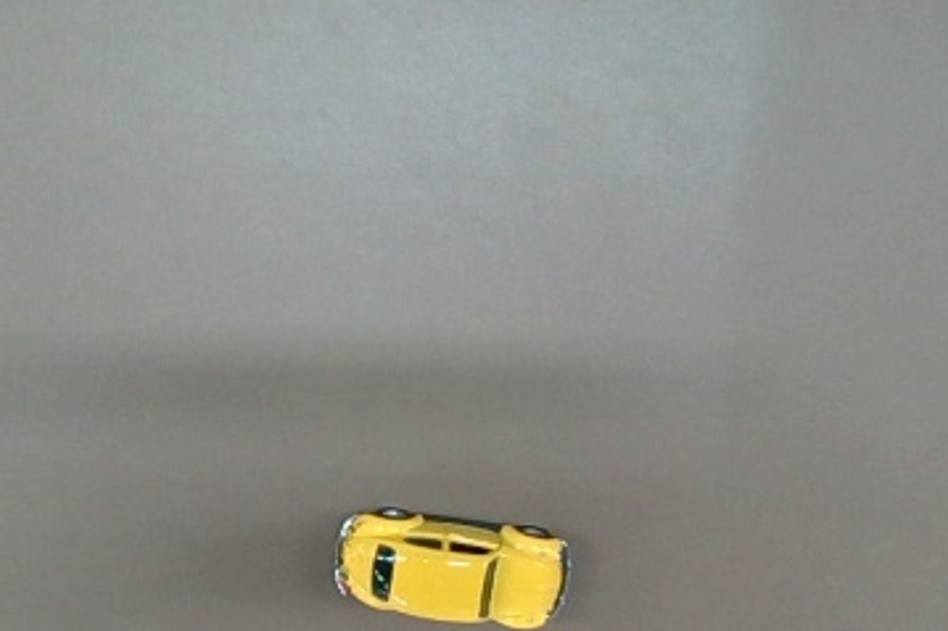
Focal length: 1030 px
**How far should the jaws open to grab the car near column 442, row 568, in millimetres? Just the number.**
49

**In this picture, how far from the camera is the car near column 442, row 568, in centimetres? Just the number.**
46.9

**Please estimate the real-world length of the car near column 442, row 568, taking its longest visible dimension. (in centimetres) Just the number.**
11.1

